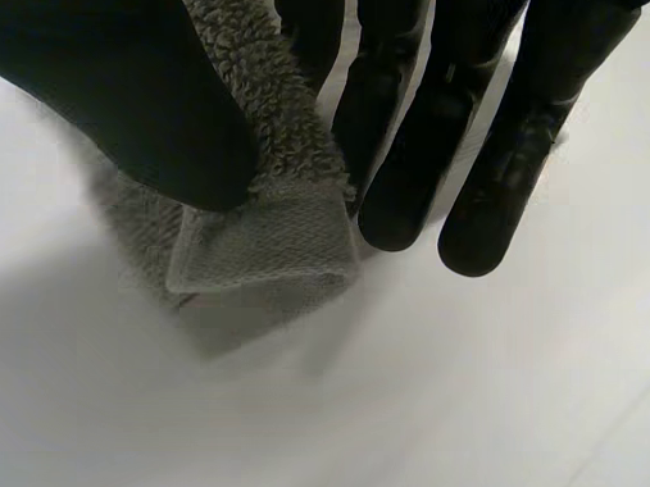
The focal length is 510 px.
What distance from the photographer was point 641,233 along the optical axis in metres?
0.35

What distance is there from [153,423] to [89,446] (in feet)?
0.08

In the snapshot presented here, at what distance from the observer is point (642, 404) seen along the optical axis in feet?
0.98

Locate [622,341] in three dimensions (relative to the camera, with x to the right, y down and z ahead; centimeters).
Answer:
(18.1, 6.0, 30.6)

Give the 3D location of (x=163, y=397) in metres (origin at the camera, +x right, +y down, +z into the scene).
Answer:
(-0.065, 0.063, 0.201)

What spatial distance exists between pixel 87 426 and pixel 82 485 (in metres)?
0.02

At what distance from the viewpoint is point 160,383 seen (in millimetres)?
201

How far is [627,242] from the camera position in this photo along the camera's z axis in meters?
0.34

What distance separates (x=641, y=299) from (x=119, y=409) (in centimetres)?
31.5

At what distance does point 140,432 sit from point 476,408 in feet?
0.54

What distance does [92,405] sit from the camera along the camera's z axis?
0.19 metres

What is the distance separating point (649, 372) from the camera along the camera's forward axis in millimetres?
307

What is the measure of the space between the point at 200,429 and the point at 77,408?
4.8cm

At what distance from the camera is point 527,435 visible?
266 millimetres

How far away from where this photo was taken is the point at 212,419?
20.7 centimetres

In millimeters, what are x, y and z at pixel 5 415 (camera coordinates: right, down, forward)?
(-118, 64, 182)

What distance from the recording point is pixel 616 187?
35.4cm
